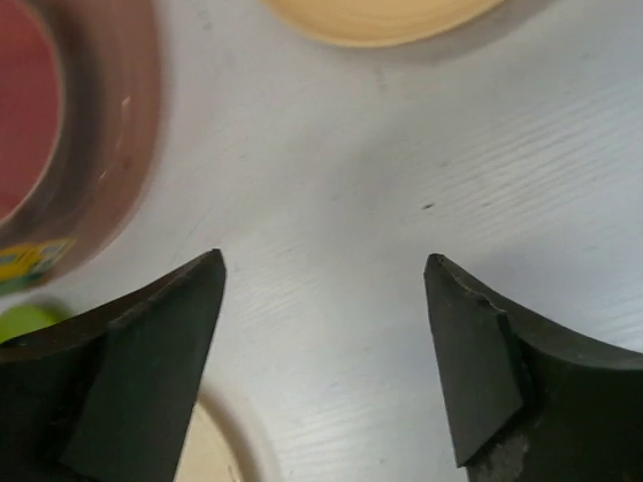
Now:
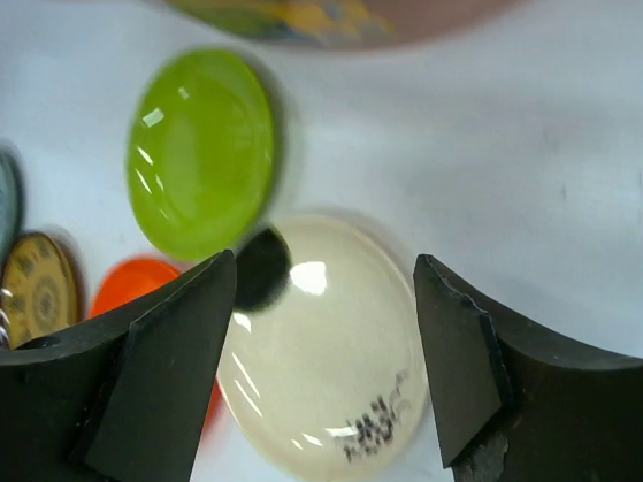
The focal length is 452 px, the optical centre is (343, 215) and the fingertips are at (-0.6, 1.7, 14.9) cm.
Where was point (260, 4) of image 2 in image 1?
out of view
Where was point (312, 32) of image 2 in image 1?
[19, 275]
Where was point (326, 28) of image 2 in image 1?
[21, 268]
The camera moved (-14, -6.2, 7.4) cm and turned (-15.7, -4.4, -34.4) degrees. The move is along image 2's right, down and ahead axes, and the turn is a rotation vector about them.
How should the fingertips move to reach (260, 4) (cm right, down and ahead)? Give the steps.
In image 1: out of view, so can't triangulate
Estimated depth ≈ 18.7 cm
Right of the camera = (x − centre x) × depth / focal length = (260 − 343) × 18.7 / 452 = -3.4 cm
Down from the camera = (y − centre y) × depth / focal length = (4 − 215) × 18.7 / 452 = -8.7 cm
From the fingertips = (right, down, depth) − fingertips = (-3.4, -8.7, 18.7) − (-0.6, 1.7, 14.9) = (-2.8, -10.4, 3.8) cm
If I closed now, would that point be between the fingertips? no
